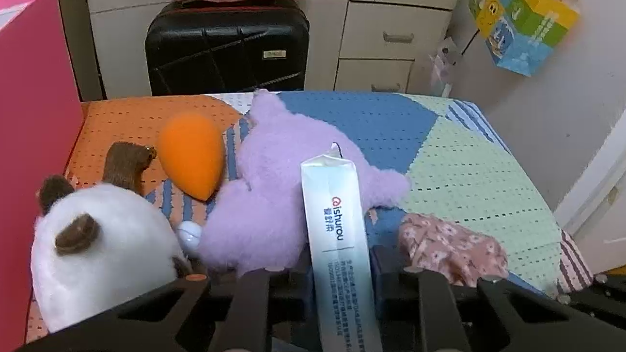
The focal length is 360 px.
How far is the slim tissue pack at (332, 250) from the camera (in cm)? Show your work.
Physical size ≈ 2.1 cm
Edge pixels: (310, 254), (368, 246)
Apparent size = sqrt((368 - 310)^2 + (254 - 246)^2) = 59 px
Distance = focal length * physical size / apparent size = 360 * 2.1 / 59 = 12.8 cm
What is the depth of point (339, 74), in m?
1.09
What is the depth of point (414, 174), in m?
0.24
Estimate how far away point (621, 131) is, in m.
0.53
